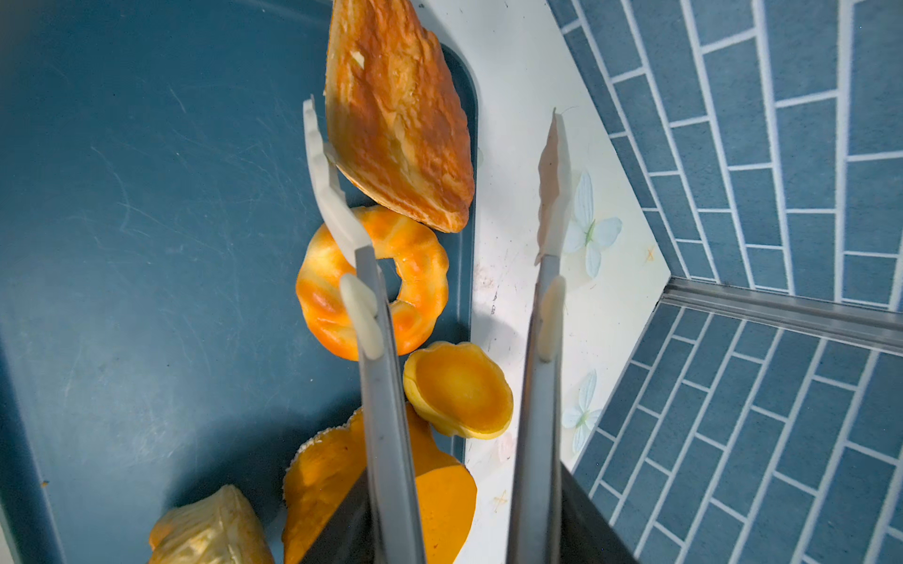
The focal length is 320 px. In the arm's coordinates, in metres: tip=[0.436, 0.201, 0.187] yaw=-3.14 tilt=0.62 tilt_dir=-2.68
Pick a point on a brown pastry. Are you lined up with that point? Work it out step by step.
Brown pastry: at (396, 120)
Spot straight below the gripper: (341, 339)
Offset right in the picture ≈ 0.026 m
Offset up in the picture ≈ 0.117 m
Picture right, in the arm's axes = (cos(yaw), sin(yaw)) = (cos(-3.14), sin(-3.14)) = (-1.000, -0.002)
Picture up, in the arm's axes = (-sin(yaw), cos(yaw)) = (0.002, -1.000)
Move = offset right × picture right + offset up × picture up = 0.026 × (-1.000, -0.002) + 0.117 × (0.002, -1.000) = (-0.026, -0.117) m
New position = tip + move = (0.436, 0.201) + (-0.026, -0.117) = (0.410, 0.084) m
Distance to move = √((-0.026)² + (-0.117)²) = 0.120 m
Lined up (within 0.02 m)? 0.120 ≥ 0.02, so no
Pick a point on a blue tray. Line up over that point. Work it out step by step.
Blue tray: at (170, 380)
Spot straight below the gripper: (341, 339)
Offset right in the picture ≈ -0.090 m
Offset up in the picture ≈ -0.015 m
Picture right, in the arm's axes = (cos(yaw), sin(yaw)) = (cos(-3.14), sin(-3.14)) = (-1.000, -0.002)
Picture up, in the arm's axes = (-sin(yaw), cos(yaw)) = (0.002, -1.000)
Move = offset right × picture right + offset up × picture up = -0.090 × (-1.000, -0.002) + (-0.015) × (0.002, -1.000) = (0.090, 0.015) m
New position = tip + move = (0.436, 0.201) + (0.090, 0.015) = (0.526, 0.216) m
Distance to move = √(0.090² + 0.015²) = 0.091 m
Lined up to begin with (within 0.02 m)? 0.091 ≥ 0.02, so no
